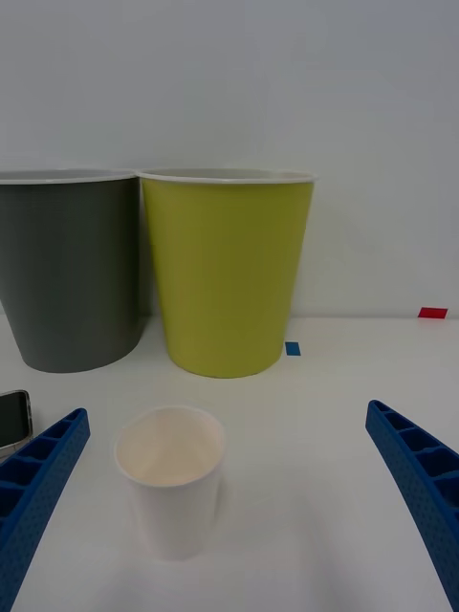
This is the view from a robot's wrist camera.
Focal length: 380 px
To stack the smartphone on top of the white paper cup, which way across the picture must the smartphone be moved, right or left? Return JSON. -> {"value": "right"}
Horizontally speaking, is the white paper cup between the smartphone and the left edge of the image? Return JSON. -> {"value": "no"}
